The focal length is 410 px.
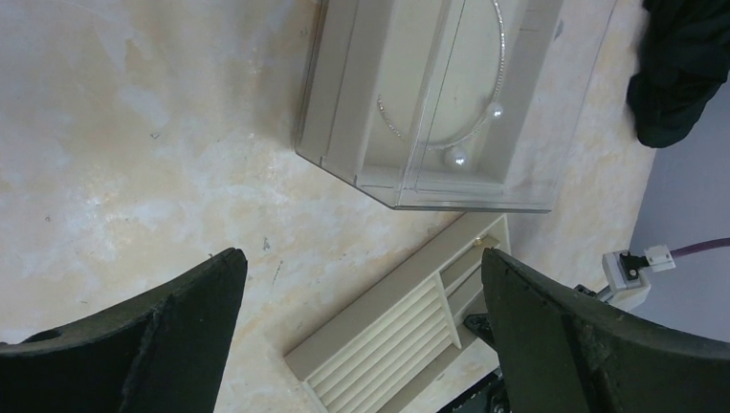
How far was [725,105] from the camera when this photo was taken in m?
0.57

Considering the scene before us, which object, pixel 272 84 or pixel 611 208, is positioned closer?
pixel 272 84

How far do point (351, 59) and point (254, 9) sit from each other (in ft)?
0.20

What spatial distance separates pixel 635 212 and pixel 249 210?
627mm

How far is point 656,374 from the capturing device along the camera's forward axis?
6.1 cm

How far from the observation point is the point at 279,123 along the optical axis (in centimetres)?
25.0

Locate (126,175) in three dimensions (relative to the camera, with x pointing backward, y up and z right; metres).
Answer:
(-0.211, 0.016, -0.123)

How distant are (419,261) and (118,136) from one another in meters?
0.25

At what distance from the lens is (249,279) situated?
0.910 ft

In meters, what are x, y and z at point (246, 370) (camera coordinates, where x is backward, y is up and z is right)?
(-0.305, -0.122, -0.088)

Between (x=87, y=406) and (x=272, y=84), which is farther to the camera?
(x=272, y=84)

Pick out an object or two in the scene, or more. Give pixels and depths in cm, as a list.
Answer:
- beige tray (399, 293): 34.4 cm
- box (351, 91): 21.4 cm

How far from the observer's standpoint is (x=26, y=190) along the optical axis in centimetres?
18.9

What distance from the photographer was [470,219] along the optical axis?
0.39m

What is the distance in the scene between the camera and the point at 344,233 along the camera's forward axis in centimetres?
31.2

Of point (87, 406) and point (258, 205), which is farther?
point (258, 205)

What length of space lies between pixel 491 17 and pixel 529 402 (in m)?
0.23

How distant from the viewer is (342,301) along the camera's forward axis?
1.105 feet
